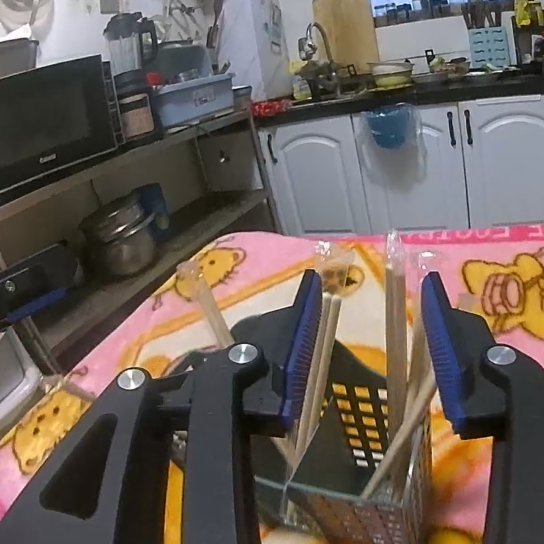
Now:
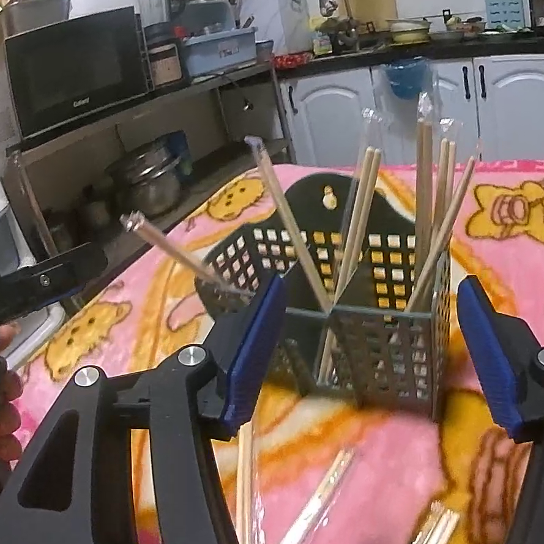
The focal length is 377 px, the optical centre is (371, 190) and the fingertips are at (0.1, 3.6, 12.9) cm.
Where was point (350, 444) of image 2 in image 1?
out of view
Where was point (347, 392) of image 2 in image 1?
[317, 533]
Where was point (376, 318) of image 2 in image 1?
[341, 500]
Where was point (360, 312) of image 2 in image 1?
[322, 493]
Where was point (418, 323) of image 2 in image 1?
[388, 507]
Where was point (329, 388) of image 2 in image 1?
[298, 528]
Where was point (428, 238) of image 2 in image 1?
[401, 397]
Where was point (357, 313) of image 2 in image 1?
[319, 493]
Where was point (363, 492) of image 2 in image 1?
out of view
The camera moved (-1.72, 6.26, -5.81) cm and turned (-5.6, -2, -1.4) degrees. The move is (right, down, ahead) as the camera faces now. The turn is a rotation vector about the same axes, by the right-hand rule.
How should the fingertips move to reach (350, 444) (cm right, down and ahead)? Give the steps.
Match in image 1: out of view, so can't triangulate
Depth by eye ~ 22.4 cm
Right of the camera ~ -1.5 cm
Down from the camera ~ 18.2 cm
From the fingertips = (right, down, depth) - fingertips = (-1.5, 18.2, 22.4) - (0.1, 3.6, 12.9) = (-1.6, 14.6, 9.5) cm
Between the fingers? no
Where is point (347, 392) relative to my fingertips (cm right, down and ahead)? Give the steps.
Match in image 1: (317, 533)
Lens distortion: too large to triangulate
Depth by eye ~ 25.8 cm
Right of the camera ~ -1.8 cm
Down from the camera ~ 15.5 cm
From the fingertips = (right, down, depth) - fingertips = (-1.8, 15.5, 25.8) - (0.1, 3.6, 12.9) = (-1.9, 11.9, 12.9) cm
Between the fingers? no
